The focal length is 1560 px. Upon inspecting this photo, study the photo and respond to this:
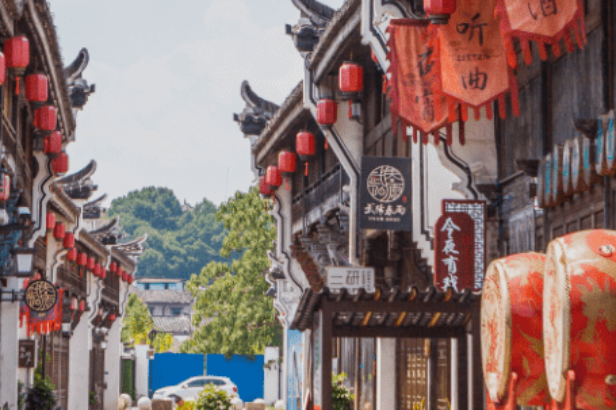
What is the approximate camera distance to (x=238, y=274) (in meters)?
53.8

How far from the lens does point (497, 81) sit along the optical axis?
1501 centimetres

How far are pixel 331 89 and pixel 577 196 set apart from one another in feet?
40.7

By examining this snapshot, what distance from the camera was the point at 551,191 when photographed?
1496 cm

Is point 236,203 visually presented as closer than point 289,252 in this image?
No

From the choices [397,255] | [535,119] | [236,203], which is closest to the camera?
[535,119]

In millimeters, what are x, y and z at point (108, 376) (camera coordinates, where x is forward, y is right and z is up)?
(61588, -7830, -6756)

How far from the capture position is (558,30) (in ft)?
41.6

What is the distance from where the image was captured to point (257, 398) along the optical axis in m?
70.5

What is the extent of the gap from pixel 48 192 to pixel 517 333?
20.3 metres

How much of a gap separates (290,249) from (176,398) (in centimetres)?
3307

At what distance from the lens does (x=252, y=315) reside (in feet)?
173

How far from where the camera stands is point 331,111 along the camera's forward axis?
83.7 ft

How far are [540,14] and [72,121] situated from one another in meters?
22.5

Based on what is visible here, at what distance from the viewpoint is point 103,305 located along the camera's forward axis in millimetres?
56141

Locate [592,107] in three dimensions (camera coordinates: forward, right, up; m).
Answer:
(14.05, 2.54, 0.87)

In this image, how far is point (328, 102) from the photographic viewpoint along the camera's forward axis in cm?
2561

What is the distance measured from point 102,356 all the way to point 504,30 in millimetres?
48107

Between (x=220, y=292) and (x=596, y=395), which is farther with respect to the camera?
(x=220, y=292)

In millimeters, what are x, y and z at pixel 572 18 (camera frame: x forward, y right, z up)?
(12557, 2114, 1498)

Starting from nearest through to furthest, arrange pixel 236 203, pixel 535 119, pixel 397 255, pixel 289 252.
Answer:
pixel 535 119
pixel 397 255
pixel 289 252
pixel 236 203

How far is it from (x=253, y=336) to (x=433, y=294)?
128ft

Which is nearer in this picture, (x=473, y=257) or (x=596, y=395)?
(x=596, y=395)
